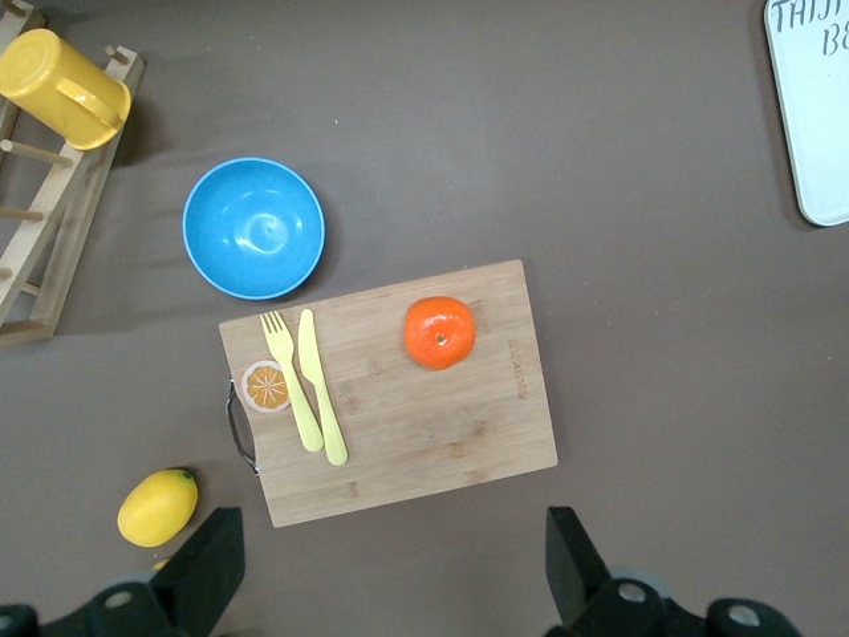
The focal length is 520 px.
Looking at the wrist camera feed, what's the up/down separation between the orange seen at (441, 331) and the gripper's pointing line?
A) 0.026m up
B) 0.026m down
A
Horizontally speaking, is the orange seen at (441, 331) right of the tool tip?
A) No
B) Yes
B
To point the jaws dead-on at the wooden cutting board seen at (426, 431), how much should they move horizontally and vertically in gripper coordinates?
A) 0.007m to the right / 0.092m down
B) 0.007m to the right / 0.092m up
A
